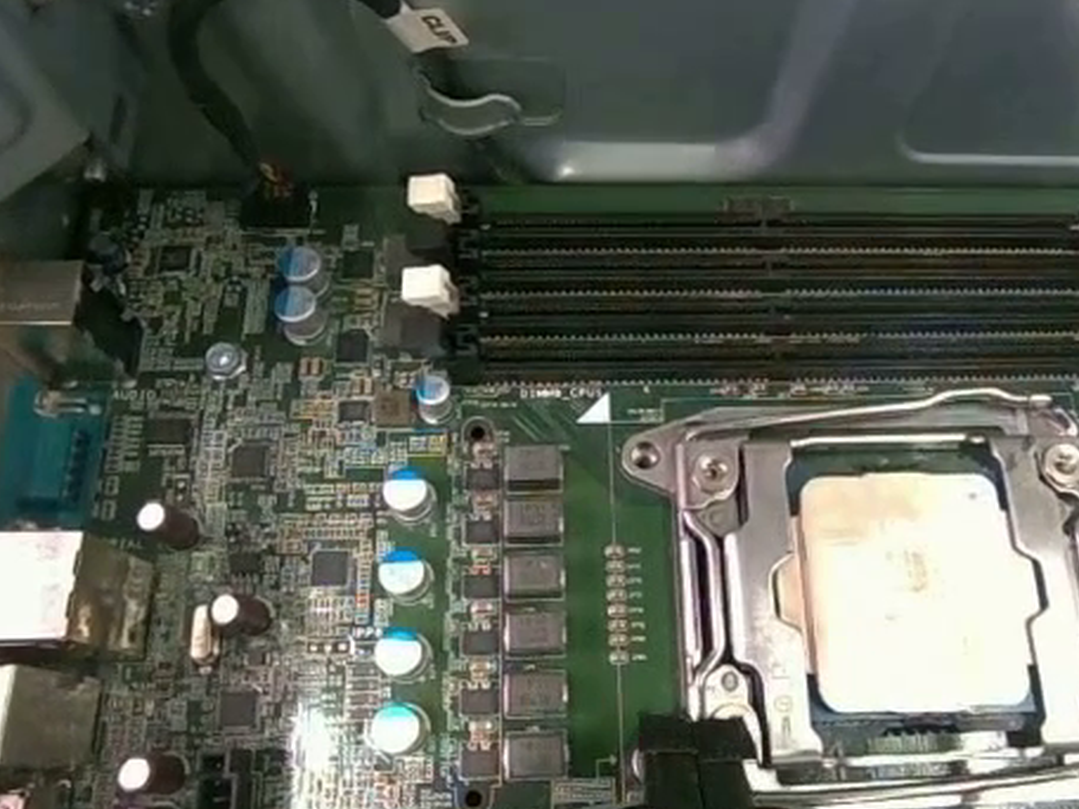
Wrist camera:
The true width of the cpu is 2.0 inches.
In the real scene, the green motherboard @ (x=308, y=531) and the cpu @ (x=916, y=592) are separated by 4.5 inches, point to point.
